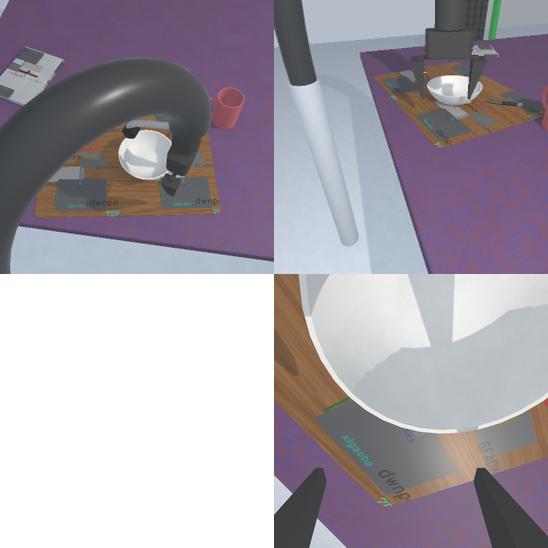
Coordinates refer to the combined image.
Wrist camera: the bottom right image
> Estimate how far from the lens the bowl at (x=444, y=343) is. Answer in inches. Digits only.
5.9
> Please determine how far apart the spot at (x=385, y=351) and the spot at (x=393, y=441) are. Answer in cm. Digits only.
8.8
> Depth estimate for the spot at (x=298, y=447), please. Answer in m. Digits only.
0.204
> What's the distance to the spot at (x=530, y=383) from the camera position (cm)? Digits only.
14.0
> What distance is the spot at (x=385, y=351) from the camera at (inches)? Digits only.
5.7
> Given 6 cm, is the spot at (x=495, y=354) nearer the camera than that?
no
